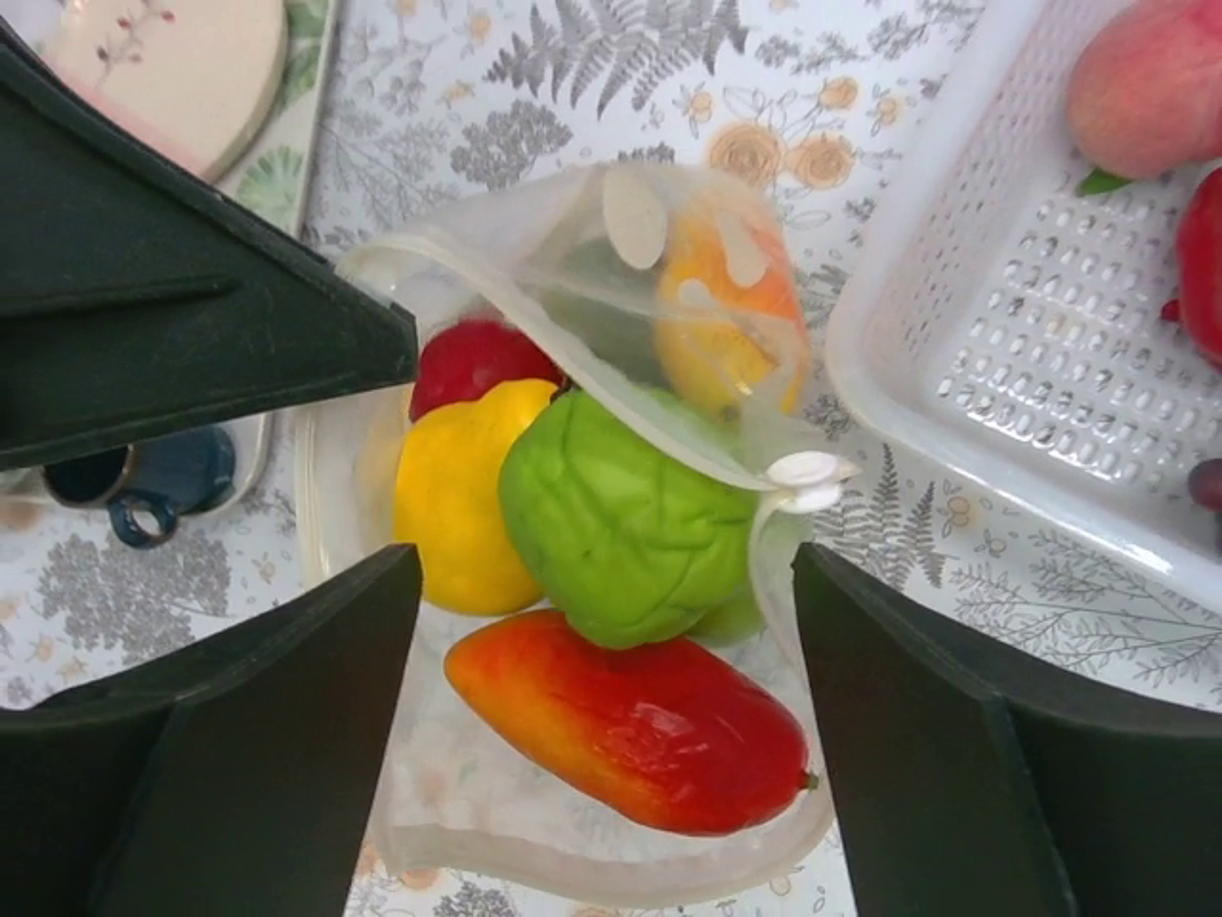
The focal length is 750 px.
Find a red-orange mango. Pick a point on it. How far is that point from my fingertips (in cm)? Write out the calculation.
Where the fingertips would meet: pixel (604, 563), depth ≈ 14.9 cm
Red-orange mango: pixel (631, 730), depth ≈ 21.5 cm
Forward = object depth − fingertip depth = 21.5 − 14.9 = 6.6 cm
Right of the fingertips ≈ 0.7 cm
Down from the fingertips ≈ 5.7 cm
Straight-line distance = √(forward² + right² + down²) = √(6.6² + 0.7² + 5.7²) = 8.7 cm
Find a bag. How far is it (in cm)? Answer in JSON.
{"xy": [573, 841], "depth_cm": 37.7}
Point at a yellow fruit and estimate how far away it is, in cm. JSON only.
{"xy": [459, 501], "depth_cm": 25.0}
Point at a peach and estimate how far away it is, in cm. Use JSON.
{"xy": [1146, 86], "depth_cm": 28.7}
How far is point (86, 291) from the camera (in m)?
0.12
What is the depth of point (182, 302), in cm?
13.1
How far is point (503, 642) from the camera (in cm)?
24.2
